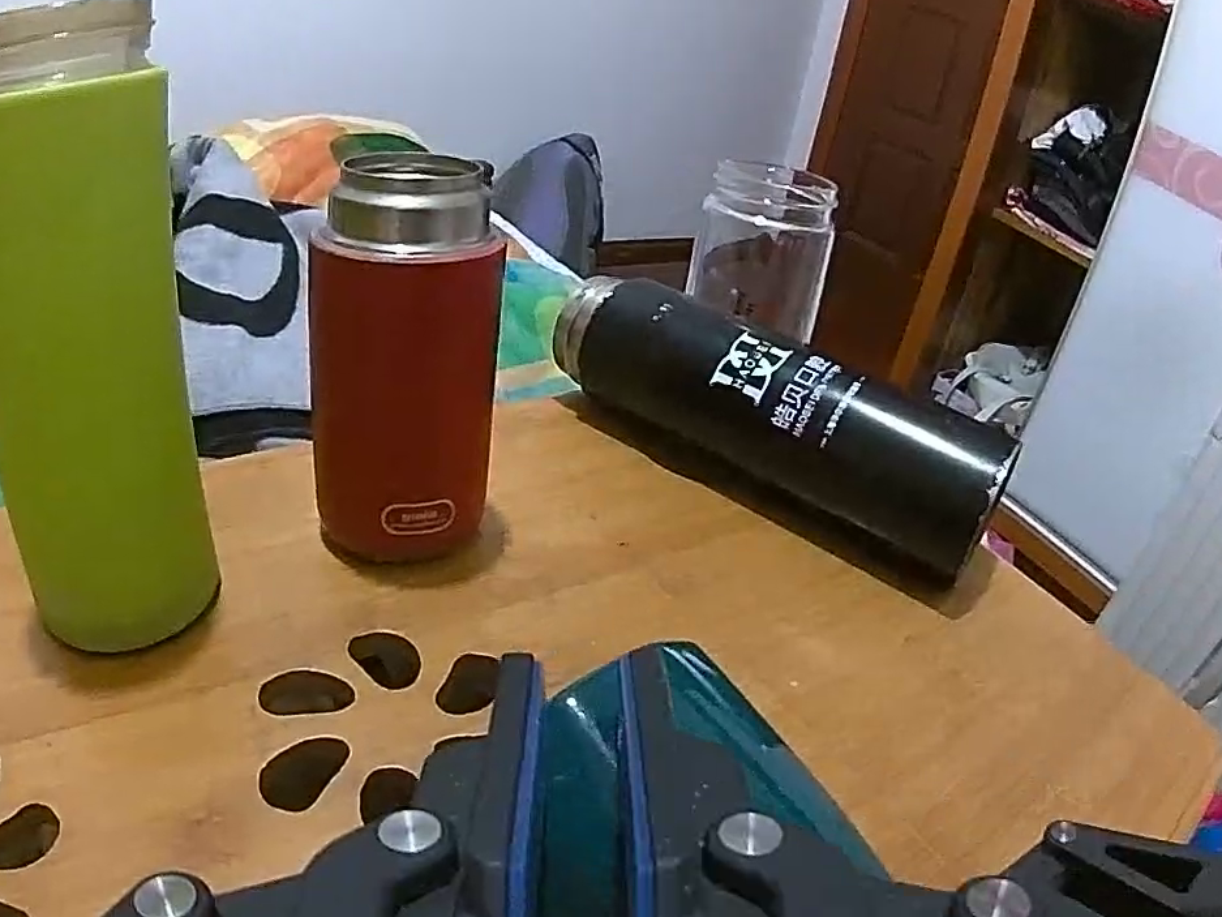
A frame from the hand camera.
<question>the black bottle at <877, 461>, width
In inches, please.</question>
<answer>Around 2.3in, I'd say.</answer>
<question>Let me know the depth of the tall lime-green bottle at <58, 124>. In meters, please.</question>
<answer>The camera is 0.135m from the tall lime-green bottle at <58, 124>.</answer>
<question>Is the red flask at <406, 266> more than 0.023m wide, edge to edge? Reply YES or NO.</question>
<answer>YES</answer>
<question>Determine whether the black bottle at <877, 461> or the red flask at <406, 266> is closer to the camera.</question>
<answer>The red flask is closer to the camera.</answer>
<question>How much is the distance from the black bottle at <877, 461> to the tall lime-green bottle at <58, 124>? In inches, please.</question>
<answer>About 10.9in, straight-line.</answer>
